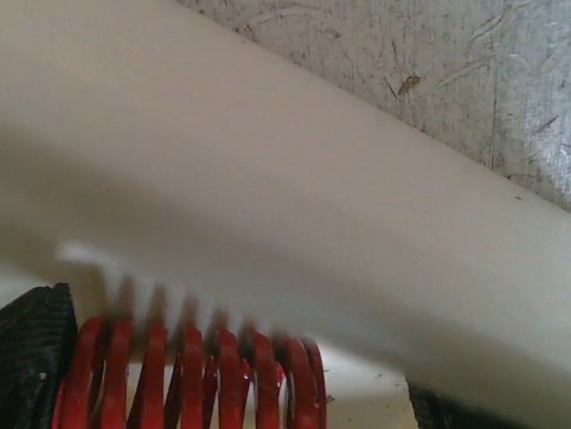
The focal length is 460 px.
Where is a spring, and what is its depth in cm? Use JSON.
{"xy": [91, 404], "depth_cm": 8.1}
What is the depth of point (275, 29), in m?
0.08
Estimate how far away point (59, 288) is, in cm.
8.8
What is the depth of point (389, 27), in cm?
8.3
